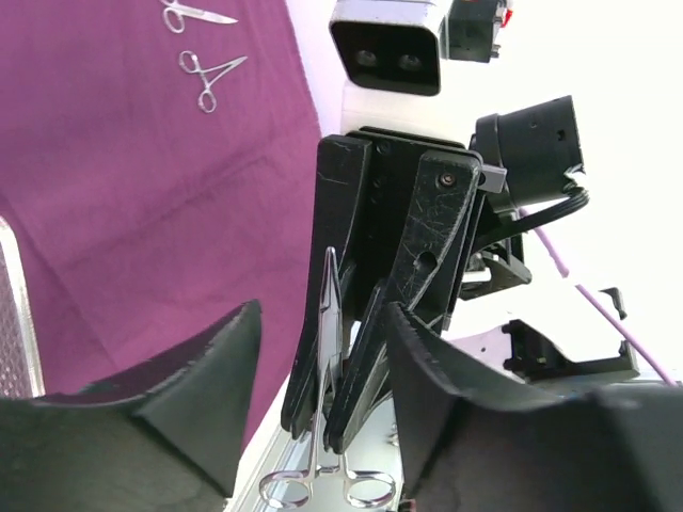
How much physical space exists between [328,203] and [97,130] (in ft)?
0.961

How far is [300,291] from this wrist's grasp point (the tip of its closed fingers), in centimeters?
52.4

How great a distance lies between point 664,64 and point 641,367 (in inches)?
17.75

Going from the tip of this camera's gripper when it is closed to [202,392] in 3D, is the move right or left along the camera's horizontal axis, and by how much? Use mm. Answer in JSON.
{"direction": "left", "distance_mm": 22}

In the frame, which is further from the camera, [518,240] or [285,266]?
[285,266]

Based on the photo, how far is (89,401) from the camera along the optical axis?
0.202 feet

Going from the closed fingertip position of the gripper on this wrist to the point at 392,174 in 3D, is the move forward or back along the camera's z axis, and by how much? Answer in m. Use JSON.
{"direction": "forward", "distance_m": 0.029}

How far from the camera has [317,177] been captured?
0.595ft

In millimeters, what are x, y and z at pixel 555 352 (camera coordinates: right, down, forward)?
(236, 100, 454)

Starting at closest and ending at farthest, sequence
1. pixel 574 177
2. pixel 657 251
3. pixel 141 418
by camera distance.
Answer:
pixel 141 418 → pixel 574 177 → pixel 657 251

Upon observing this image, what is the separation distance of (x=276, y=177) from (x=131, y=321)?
1.060ft

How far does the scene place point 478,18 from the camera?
154 mm

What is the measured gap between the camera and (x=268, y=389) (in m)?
0.568

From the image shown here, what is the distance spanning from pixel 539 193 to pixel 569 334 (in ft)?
0.724

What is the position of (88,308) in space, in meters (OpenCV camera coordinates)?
(-0.208, 0.040, 0.344)

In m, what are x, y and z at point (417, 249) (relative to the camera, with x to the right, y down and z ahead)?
(0.031, -0.005, 0.167)

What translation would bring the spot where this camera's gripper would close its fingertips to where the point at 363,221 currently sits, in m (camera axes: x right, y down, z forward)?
(0.015, -0.034, 0.035)

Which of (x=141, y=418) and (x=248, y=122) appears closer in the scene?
(x=141, y=418)

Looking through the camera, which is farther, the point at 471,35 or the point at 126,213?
the point at 126,213

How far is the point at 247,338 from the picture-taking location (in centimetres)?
12.2

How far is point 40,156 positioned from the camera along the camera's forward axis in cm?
31.8

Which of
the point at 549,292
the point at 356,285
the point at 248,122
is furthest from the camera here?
the point at 248,122

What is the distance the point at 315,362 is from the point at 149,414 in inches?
4.08

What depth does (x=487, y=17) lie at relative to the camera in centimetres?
15.5

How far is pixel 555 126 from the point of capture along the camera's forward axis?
22.1 centimetres

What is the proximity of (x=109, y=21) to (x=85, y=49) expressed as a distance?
45mm

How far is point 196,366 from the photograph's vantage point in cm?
8.7
